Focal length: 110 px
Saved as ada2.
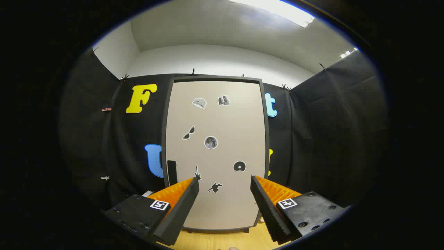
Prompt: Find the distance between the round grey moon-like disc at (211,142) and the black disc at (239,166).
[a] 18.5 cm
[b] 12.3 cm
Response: [b]

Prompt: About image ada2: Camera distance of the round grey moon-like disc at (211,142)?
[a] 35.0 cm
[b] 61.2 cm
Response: [a]

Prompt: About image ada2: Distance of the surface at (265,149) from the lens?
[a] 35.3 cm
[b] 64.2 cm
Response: [a]

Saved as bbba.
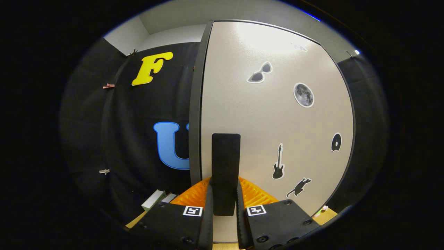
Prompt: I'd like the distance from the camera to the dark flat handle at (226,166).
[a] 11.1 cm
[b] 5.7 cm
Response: [a]

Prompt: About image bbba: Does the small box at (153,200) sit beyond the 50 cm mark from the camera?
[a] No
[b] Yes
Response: [a]

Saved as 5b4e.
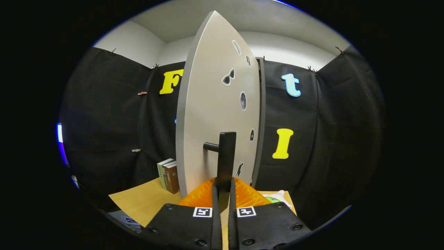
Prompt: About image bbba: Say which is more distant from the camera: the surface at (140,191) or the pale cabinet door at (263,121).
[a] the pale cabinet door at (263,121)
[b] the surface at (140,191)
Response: [b]

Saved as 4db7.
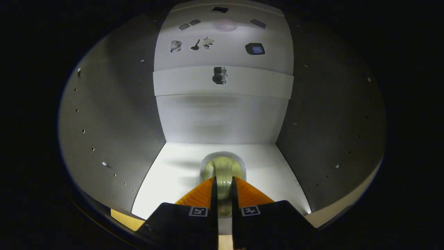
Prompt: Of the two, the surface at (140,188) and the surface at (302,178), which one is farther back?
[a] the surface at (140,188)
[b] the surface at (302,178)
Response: [b]

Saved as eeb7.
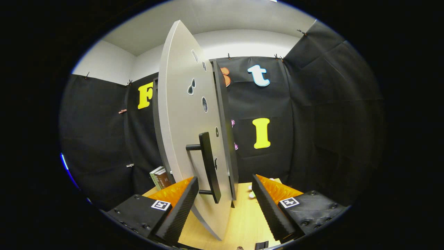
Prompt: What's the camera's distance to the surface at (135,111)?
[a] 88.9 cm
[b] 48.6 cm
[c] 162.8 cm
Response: [a]

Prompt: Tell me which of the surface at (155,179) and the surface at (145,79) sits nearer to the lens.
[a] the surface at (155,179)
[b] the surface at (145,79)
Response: [a]

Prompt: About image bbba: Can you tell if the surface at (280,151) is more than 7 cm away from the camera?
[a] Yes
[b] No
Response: [a]

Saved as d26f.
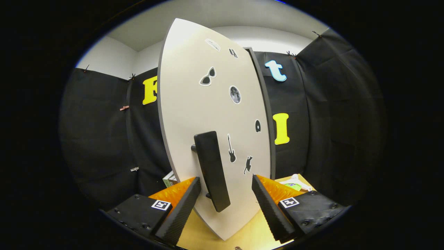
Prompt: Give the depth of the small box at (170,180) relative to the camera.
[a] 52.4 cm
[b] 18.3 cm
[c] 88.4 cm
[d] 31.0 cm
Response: [a]

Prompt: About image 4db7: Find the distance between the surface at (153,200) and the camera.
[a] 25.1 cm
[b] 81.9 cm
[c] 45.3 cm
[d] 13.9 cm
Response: [d]

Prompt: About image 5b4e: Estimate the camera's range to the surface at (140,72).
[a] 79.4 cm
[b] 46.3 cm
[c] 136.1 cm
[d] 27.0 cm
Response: [a]

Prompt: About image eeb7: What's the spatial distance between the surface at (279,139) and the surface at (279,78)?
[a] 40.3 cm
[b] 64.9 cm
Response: [b]

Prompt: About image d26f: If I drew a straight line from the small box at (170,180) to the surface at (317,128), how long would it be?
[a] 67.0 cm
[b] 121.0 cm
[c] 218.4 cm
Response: [b]

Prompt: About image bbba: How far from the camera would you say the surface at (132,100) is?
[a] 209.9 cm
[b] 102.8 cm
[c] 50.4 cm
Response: [c]

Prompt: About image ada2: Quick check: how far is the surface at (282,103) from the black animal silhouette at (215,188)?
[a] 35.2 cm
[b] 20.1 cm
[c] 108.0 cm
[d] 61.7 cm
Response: [c]

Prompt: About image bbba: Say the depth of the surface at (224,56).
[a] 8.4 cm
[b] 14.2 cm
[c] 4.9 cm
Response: [b]

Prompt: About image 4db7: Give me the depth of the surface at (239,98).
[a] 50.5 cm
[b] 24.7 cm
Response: [b]

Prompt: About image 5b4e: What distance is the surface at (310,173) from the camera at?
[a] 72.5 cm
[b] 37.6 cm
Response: [a]

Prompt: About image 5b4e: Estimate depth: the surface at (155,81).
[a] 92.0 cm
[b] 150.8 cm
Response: [a]

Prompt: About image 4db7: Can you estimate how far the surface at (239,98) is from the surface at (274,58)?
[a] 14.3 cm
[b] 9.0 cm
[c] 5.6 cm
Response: [a]

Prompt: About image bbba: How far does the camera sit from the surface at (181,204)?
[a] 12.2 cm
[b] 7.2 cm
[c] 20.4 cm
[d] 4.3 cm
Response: [b]

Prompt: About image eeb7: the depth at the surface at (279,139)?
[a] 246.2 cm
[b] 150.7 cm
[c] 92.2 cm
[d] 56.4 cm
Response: [c]

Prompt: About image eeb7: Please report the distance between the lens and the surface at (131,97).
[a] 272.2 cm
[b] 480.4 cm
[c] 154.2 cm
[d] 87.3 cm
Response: [d]

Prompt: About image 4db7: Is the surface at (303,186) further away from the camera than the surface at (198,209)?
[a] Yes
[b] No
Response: [a]

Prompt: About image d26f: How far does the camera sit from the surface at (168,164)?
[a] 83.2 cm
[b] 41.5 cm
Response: [a]

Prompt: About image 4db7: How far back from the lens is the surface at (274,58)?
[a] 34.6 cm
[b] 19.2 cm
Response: [b]

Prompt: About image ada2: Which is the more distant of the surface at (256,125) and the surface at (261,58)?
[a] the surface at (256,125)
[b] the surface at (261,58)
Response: [b]

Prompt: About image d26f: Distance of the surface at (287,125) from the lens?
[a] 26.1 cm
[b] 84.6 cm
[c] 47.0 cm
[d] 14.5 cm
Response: [b]

